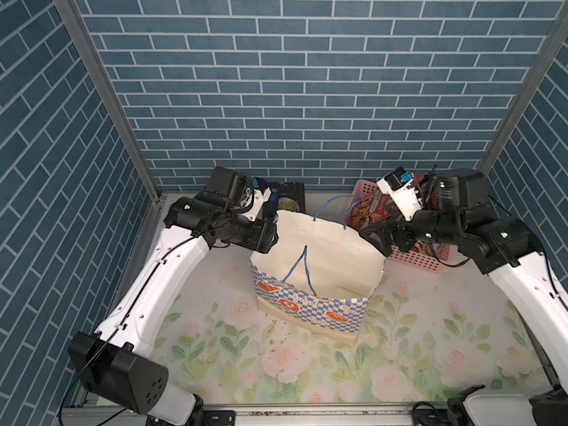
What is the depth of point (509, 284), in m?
0.457
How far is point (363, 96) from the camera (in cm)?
98.7
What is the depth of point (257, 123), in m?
1.052
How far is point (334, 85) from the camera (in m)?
0.958
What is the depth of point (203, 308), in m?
0.950
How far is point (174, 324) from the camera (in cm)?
91.4
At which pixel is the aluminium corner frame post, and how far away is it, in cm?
(105, 78), 92.0 cm
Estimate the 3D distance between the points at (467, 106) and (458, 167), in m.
0.242
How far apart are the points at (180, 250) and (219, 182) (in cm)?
15.1
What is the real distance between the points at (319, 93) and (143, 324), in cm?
78.9
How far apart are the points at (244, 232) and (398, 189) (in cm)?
30.0
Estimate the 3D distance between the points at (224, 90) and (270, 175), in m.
0.353
